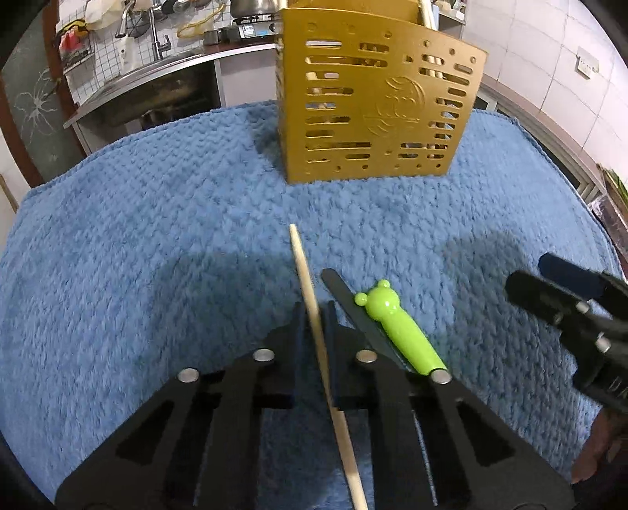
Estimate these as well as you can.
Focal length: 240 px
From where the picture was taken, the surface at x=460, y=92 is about 13.3 cm away.
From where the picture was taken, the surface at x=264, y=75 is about 77.3 cm away.
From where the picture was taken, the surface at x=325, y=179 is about 18.5 cm away.
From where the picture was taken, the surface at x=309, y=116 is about 13.9 cm away.
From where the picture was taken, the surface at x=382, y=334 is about 12.0 cm away.
